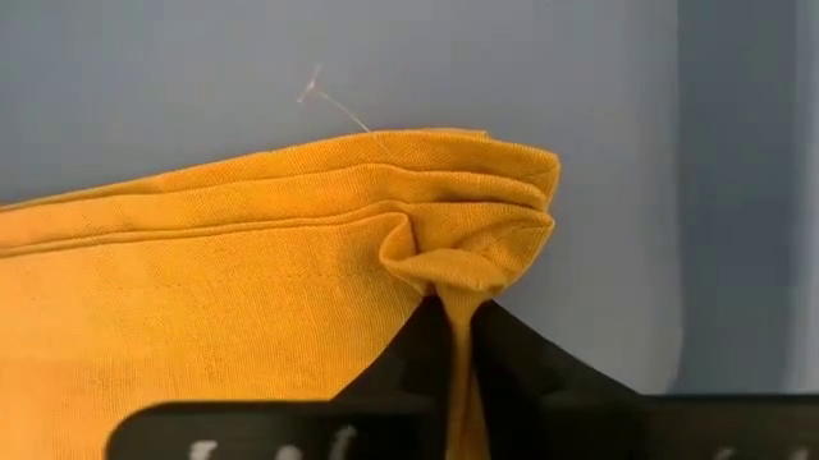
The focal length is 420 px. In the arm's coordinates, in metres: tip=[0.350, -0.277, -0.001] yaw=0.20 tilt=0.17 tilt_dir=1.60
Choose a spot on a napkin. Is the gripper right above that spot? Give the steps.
Napkin: pixel (193, 294)
Where the gripper would land: (450, 302)
Error right in the picture ≈ -0.069 m
Error up in the picture ≈ 0.002 m
Picture right, in the arm's axes = (cos(yaw), sin(yaw)) = (cos(0.20), sin(0.20)) = (0.980, 0.199)
Picture up, in the arm's axes = (-sin(yaw), cos(yaw)) = (-0.199, 0.980)
Move = error right × picture right + error up × picture up = -0.069 × (0.980, 0.199) + 0.002 × (-0.199, 0.980) = (-0.068, -0.012) m
Goal = tip + move = (0.350, -0.277) + (-0.068, -0.012) = (0.282, -0.289) m
Length of the move = √((-0.068)² + (-0.012)²) = 0.069 m
Lined up (within 0.02 m)? 0.069 ≥ 0.02, so no
